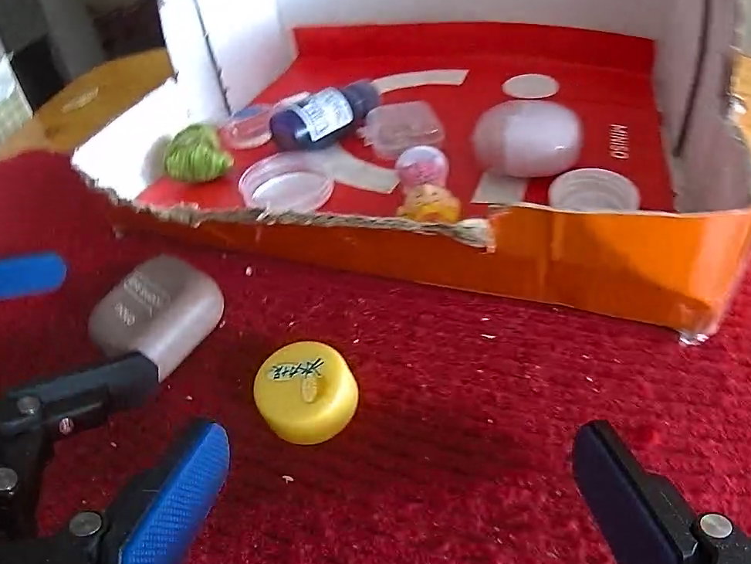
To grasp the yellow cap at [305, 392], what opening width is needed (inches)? Somewhere near 1.2 in.
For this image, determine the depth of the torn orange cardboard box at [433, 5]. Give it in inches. The camera is 10.2 in from the torn orange cardboard box at [433, 5].
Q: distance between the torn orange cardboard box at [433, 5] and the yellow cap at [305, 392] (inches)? Around 10.1 in, point to point.
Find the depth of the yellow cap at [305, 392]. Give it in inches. Maybe 5.4 in.
